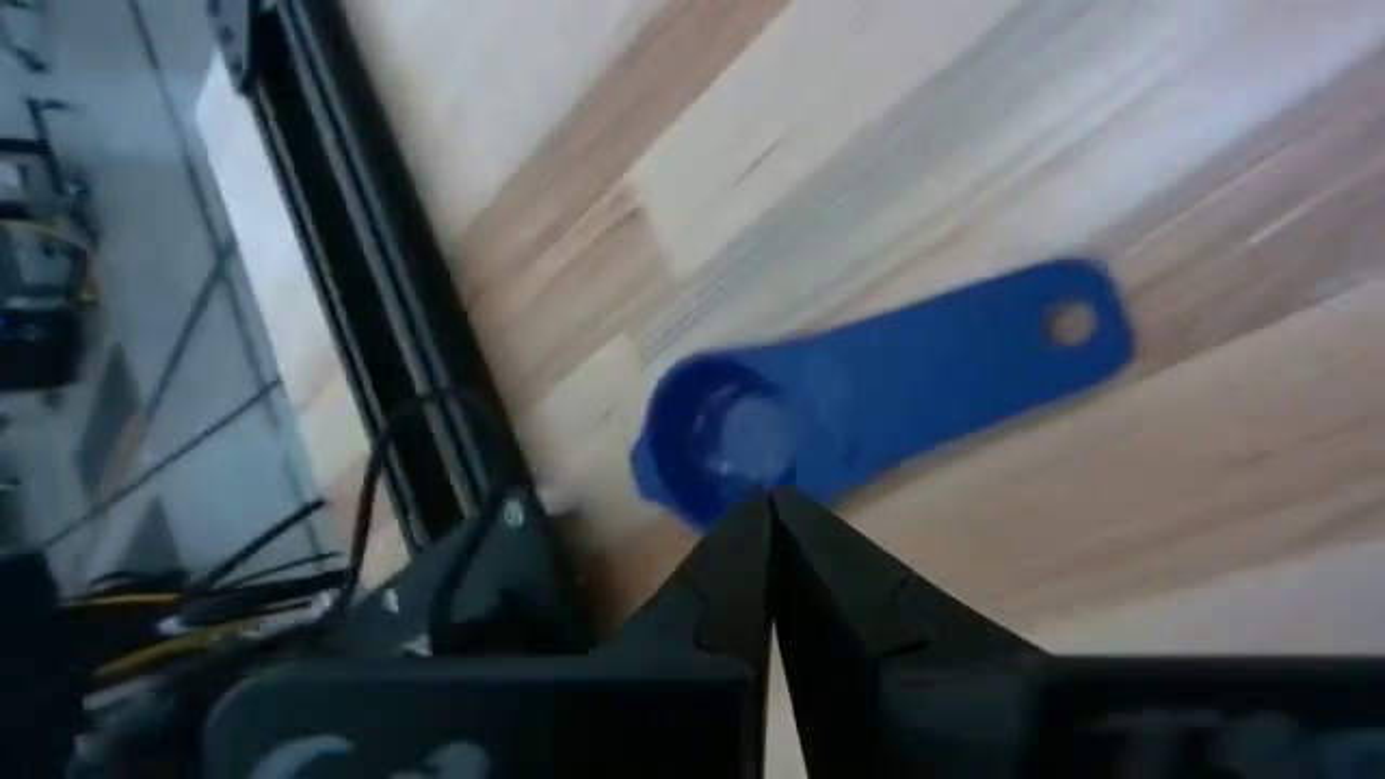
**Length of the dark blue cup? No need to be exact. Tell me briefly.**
close to 14cm

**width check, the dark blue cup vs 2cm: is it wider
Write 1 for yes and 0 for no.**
1

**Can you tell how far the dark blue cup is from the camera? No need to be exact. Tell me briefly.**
Approximately 17cm.

